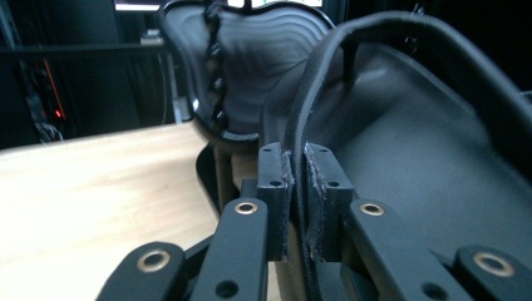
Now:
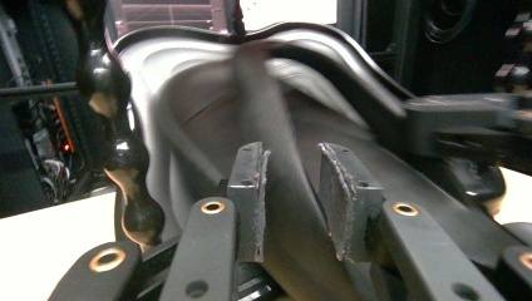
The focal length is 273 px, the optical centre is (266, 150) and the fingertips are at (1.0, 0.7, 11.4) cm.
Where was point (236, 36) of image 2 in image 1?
[243, 10]
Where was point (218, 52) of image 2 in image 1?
[233, 21]
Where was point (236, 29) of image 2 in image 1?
[245, 5]
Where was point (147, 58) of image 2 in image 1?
[184, 22]
